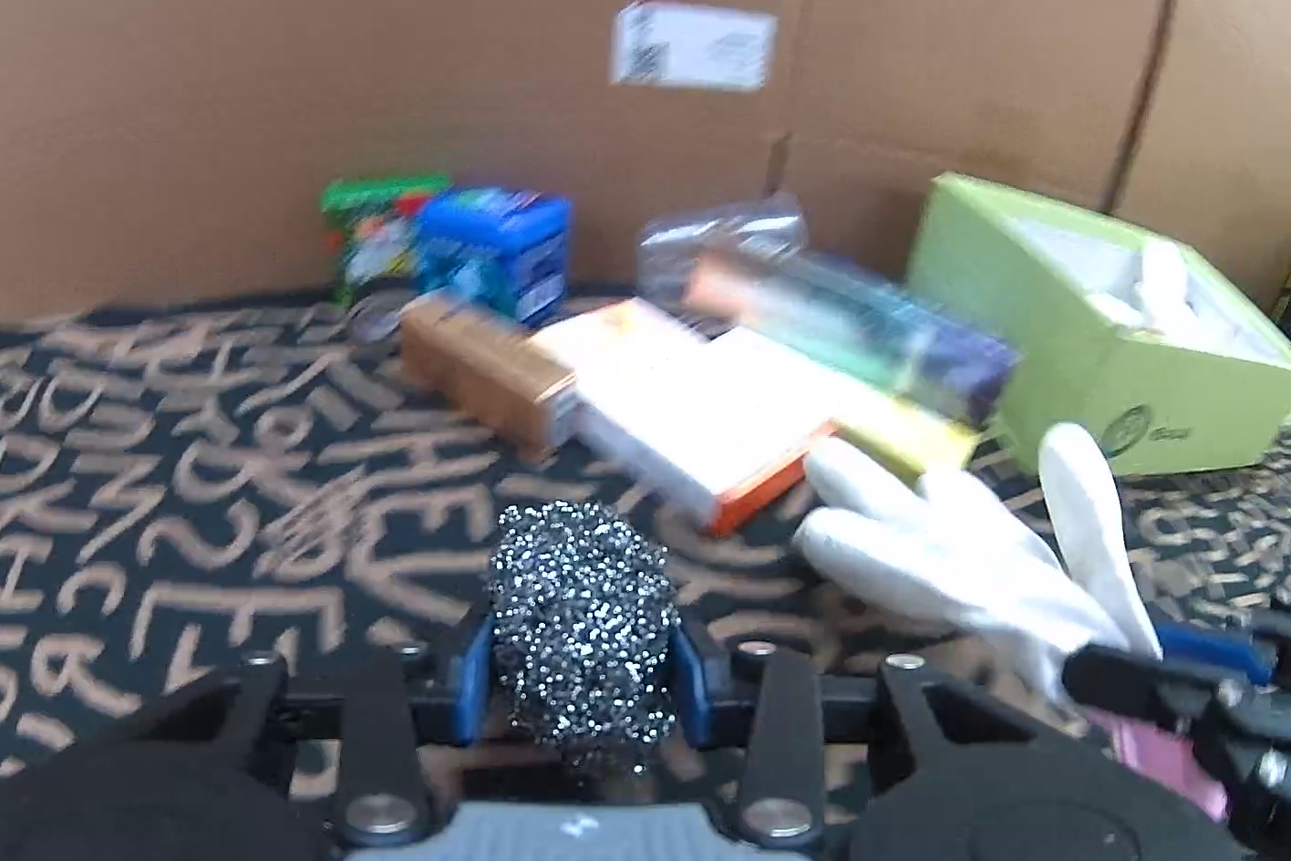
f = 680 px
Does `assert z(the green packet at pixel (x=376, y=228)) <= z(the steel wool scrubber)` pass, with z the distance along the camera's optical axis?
no

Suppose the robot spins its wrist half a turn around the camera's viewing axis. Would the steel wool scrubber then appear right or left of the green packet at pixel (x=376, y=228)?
left

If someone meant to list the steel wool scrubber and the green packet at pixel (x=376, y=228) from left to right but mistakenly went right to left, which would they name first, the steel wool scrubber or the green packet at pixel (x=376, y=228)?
the steel wool scrubber

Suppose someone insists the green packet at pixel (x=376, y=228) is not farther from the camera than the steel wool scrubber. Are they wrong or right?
wrong

